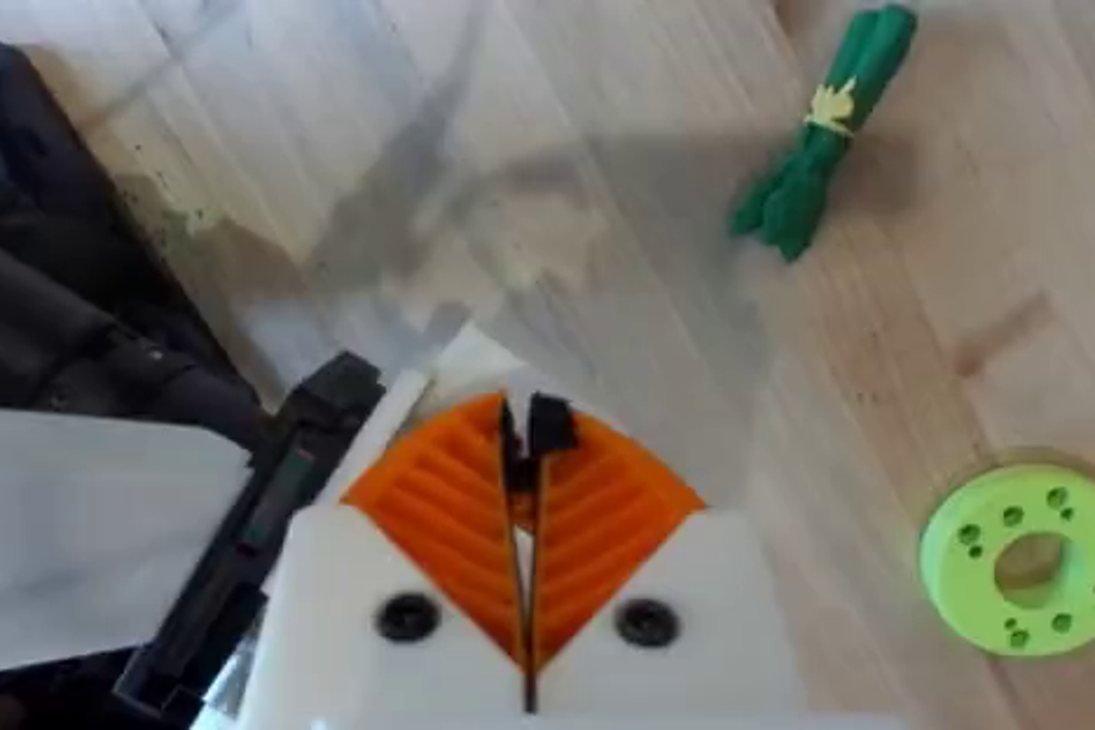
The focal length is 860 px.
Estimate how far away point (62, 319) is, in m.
0.242
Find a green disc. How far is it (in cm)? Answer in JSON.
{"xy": [1037, 504], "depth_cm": 37.5}
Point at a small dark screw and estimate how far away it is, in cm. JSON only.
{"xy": [646, 618], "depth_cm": 12.7}
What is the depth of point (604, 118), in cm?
37.8
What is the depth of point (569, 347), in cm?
40.1
